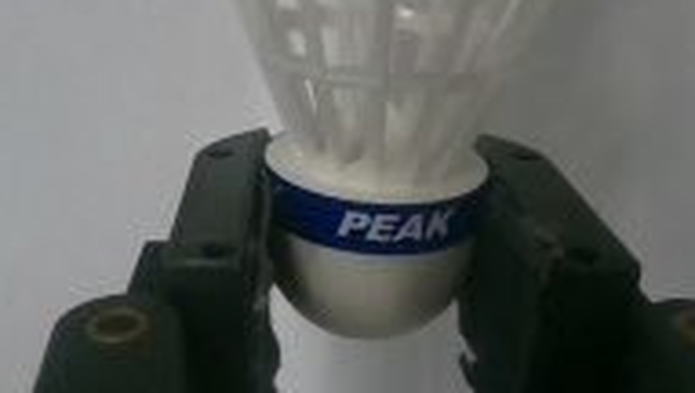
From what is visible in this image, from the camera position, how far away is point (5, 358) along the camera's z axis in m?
0.167

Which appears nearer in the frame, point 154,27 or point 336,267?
point 336,267

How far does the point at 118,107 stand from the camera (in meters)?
0.171

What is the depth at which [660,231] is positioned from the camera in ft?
0.602

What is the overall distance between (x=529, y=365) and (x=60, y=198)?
126mm

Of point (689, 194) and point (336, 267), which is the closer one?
point (336, 267)

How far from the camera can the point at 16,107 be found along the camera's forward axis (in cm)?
16.9

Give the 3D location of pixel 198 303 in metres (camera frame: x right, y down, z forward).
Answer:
(-0.014, 0.010, 0.072)

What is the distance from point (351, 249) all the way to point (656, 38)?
0.440ft

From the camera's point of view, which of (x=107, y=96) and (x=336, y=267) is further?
(x=107, y=96)

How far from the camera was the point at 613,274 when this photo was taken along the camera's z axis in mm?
70

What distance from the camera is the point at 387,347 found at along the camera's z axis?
176 mm

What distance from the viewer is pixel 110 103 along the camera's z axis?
171 millimetres

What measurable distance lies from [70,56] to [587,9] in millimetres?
117

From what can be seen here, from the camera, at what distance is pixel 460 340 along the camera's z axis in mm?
178

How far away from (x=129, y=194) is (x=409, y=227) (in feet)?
0.354

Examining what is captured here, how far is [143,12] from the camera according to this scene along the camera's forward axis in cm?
17.2

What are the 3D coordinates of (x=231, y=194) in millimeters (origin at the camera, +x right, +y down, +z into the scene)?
(-12, 0, 81)

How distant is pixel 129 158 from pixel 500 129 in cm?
8.3

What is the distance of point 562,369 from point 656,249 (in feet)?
0.402

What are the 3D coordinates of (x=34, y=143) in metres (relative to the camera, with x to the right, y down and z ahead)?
(-0.069, -0.012, 0.169)
